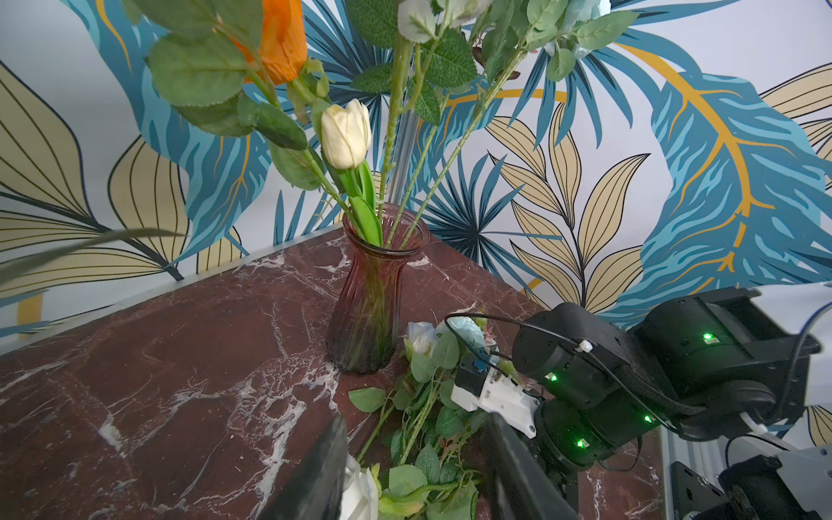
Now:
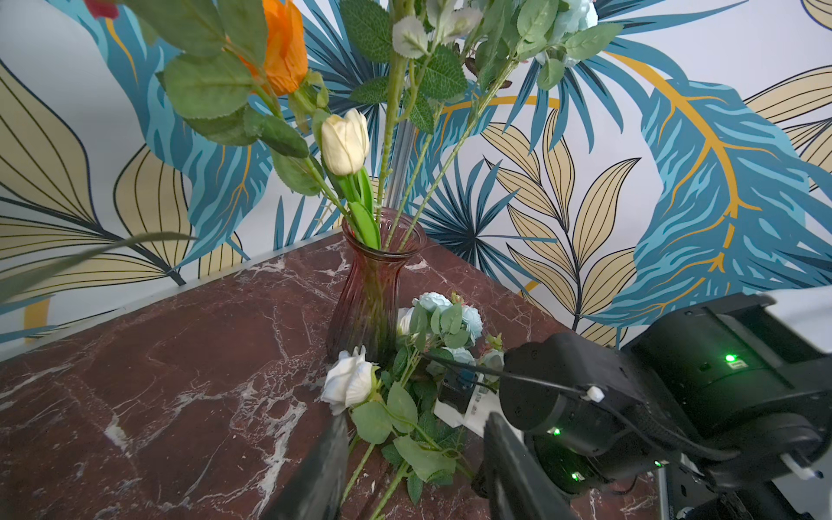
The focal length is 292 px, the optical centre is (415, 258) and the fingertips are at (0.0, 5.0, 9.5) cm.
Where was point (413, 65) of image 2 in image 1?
[419, 50]
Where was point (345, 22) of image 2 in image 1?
[346, 6]
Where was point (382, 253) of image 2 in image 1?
[384, 250]
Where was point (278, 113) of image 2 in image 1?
[276, 103]
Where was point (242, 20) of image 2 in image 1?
[236, 1]
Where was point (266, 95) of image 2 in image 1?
[262, 82]
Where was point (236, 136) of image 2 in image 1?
[230, 126]
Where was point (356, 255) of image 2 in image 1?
[357, 252]
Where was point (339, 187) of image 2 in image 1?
[340, 181]
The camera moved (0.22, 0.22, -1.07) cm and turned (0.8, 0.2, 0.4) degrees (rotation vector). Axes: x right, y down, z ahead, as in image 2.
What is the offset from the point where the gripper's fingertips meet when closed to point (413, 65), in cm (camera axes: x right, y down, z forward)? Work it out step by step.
In image 1: (419, 50)
Lens distortion: small
Corrected for the turn = (419, 50) rotated by (-0.8, -0.2, -0.4) degrees = (417, 56)
Shift in y = 56 - 65 = -9 px, too small to triangulate
Depth by eye: about 18.1 cm
Right of the camera: about -0.1 cm
Down from the camera: about -11.3 cm
Offset = (right, down, depth) - fingertips = (-0.1, -11.3, 18.1) - (0.0, 5.0, 9.5) = (-0.1, -16.3, 8.6) cm
Between the fingers? no
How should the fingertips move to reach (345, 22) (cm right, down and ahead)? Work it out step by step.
In image 1: (346, 6)
Lens distortion: small, but non-square pixels can throw off triangulation
Depth by eye: about 18.3 cm
Right of the camera: about -4.4 cm
Down from the camera: about -13.9 cm
Offset = (right, down, depth) - fingertips = (-4.4, -13.9, 18.3) - (0.0, 5.0, 9.5) = (-4.4, -18.9, 8.8) cm
Between the fingers? no
